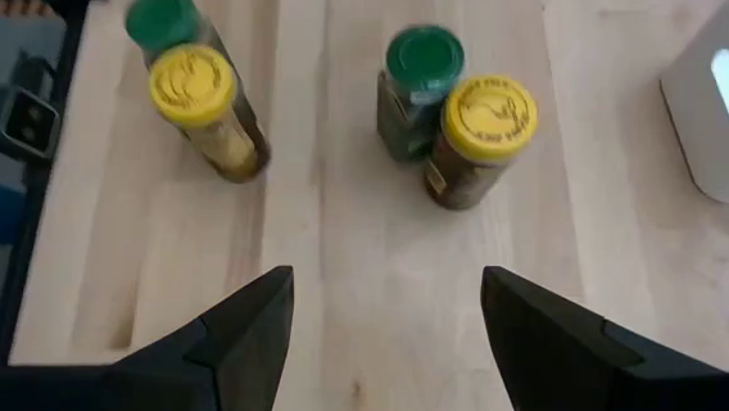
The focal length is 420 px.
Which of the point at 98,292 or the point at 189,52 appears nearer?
the point at 189,52

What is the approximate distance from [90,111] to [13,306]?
0.170 metres

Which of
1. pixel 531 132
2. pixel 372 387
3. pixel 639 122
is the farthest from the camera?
pixel 639 122

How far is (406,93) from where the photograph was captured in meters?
0.239

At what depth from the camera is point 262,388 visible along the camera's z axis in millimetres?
77

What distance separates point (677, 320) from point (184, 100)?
0.354 meters

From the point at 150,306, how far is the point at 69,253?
0.083 metres

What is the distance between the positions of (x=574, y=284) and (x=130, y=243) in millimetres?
337

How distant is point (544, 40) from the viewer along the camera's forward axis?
1.191 feet

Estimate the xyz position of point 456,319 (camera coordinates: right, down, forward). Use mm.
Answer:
(65, 81, 298)

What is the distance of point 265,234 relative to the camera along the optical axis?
31.9cm

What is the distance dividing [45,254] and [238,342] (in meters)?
0.345

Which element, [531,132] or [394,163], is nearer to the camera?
[531,132]

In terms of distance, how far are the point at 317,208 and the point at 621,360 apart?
10.72 inches

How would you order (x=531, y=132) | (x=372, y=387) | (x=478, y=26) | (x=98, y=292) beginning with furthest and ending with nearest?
(x=478, y=26) > (x=98, y=292) > (x=372, y=387) > (x=531, y=132)

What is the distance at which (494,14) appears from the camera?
0.372 meters

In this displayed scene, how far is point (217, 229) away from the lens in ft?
1.052

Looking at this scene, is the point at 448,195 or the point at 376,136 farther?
the point at 376,136

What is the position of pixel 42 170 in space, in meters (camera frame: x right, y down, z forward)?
(-0.271, -0.030, 0.337)

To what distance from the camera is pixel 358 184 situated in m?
0.329

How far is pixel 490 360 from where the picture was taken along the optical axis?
0.949 ft

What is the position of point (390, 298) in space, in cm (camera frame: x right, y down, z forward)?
(1.9, 6.8, 30.3)

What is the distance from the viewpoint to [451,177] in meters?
0.266
